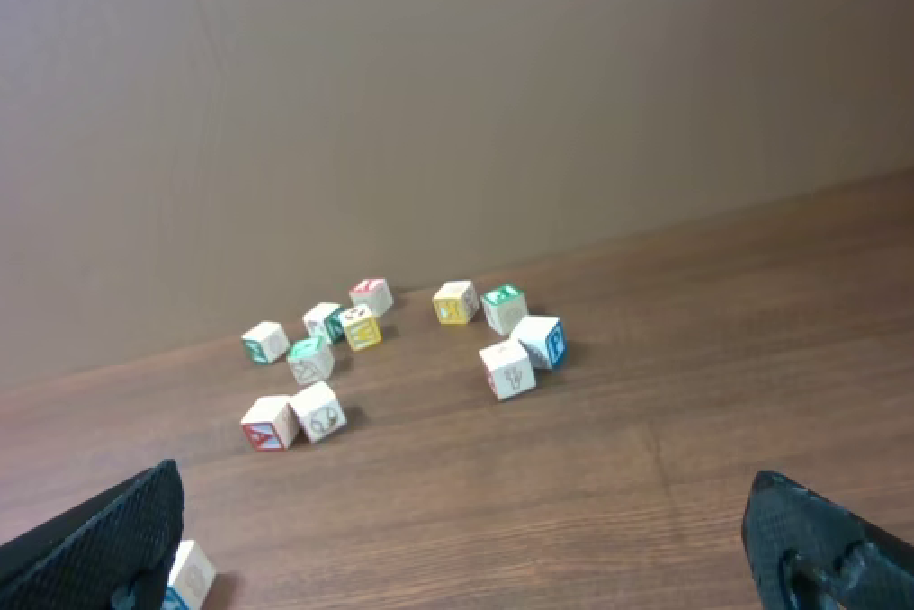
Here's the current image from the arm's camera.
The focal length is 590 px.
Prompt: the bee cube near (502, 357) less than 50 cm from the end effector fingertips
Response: yes

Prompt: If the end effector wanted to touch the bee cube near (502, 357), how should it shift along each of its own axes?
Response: 2.6 cm right; 15.5 cm down; 29.5 cm forward

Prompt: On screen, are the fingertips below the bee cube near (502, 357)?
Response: yes

